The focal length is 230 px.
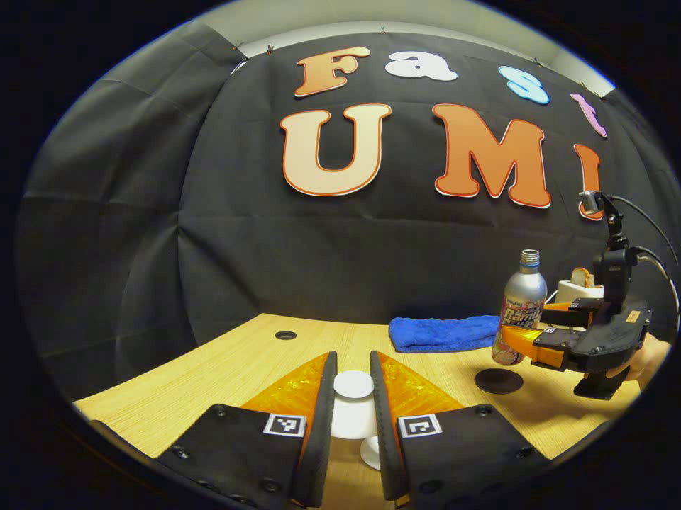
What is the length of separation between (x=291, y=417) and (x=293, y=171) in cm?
64.6

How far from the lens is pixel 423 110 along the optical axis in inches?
19.12

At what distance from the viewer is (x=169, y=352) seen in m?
0.497

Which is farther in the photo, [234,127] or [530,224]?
[234,127]

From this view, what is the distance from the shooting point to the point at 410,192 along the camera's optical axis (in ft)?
1.764

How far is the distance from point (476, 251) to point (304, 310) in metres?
0.524

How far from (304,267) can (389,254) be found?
236mm

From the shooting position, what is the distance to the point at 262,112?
1.933 feet

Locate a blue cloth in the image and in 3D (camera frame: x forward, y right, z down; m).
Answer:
(445,332), at (0.473, 0.251, 0.211)

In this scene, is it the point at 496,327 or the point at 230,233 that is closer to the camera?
the point at 496,327

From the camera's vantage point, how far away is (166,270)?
1.758ft

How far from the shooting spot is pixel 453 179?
49.5 cm

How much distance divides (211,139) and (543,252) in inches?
43.55

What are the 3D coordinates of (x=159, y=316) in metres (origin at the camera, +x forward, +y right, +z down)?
(0.490, -0.536, 0.199)

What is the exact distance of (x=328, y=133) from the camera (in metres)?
0.564

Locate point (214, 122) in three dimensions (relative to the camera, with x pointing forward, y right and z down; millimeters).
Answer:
(572, -443, -524)

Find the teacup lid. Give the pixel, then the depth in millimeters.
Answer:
[353,384], 102 millimeters

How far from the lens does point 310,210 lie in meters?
0.601
